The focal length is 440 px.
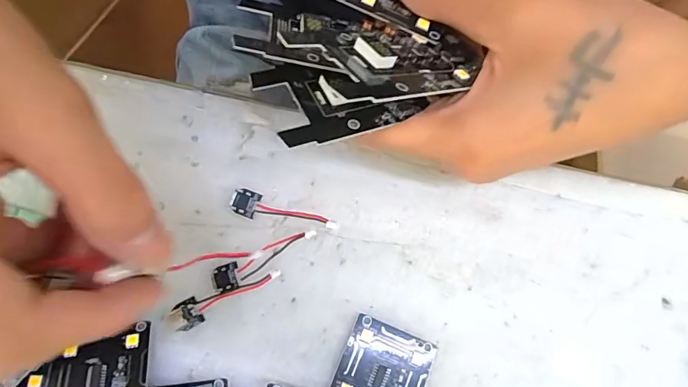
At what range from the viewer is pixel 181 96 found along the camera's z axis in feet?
0.73

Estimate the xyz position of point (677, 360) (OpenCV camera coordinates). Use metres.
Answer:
(0.151, 0.076, 0.201)

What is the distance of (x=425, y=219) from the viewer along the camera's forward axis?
0.21m

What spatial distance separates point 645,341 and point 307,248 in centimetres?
16.0

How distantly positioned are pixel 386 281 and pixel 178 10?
0.55m

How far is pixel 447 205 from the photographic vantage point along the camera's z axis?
8.35 inches

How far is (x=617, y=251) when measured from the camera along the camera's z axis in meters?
0.21

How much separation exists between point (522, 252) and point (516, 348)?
0.143 feet

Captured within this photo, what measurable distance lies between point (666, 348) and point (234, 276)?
19.9 cm

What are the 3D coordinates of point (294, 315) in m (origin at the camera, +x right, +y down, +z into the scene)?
(-0.023, 0.055, 0.201)

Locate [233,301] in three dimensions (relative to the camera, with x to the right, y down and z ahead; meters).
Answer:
(-0.050, 0.049, 0.200)

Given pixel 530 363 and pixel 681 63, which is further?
pixel 530 363

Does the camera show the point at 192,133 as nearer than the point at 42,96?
No

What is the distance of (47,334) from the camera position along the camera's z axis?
4.73 inches

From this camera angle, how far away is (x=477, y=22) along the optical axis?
16.9 centimetres

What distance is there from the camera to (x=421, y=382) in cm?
19.3

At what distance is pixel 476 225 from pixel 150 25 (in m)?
0.55

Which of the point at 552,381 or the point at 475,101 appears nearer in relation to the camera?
the point at 475,101

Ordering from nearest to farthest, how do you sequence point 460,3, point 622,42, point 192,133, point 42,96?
1. point 42,96
2. point 622,42
3. point 460,3
4. point 192,133

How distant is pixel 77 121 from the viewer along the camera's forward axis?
0.13 metres

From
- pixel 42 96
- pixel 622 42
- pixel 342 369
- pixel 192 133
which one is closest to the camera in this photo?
pixel 42 96

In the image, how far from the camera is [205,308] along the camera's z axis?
0.20 meters

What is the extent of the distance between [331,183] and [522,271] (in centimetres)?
9.8
